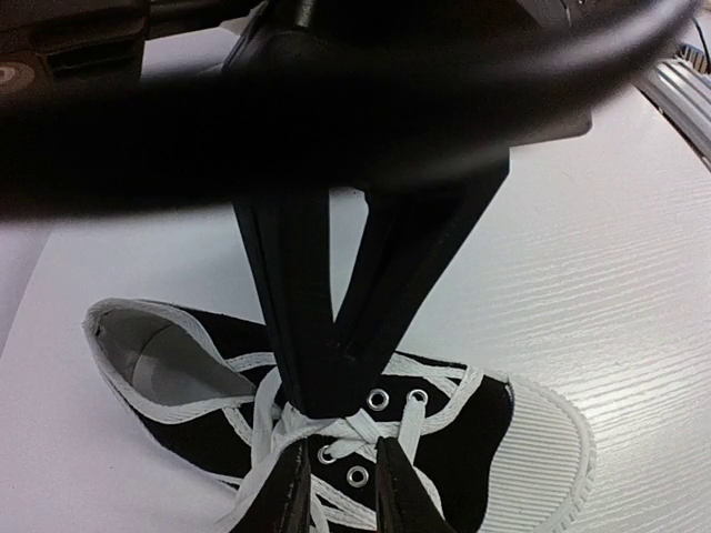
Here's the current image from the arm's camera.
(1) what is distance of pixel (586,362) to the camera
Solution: Approximately 17.1 cm.
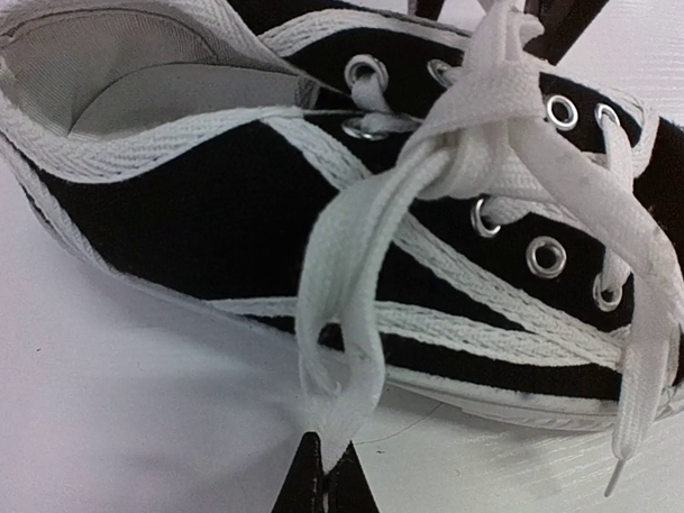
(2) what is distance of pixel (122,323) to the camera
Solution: Approximately 12.2 cm.
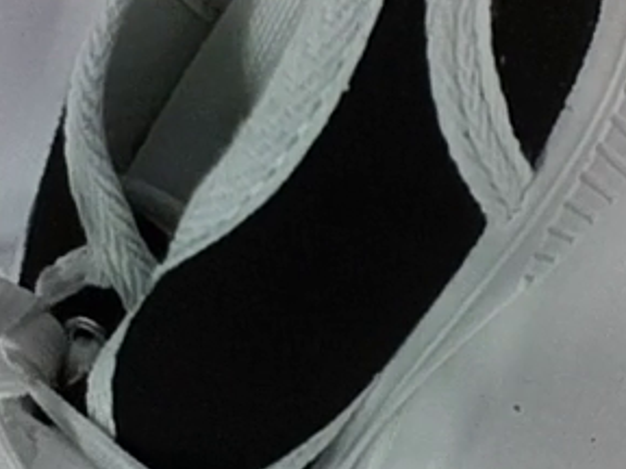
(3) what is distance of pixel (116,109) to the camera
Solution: Approximately 11.8 cm.
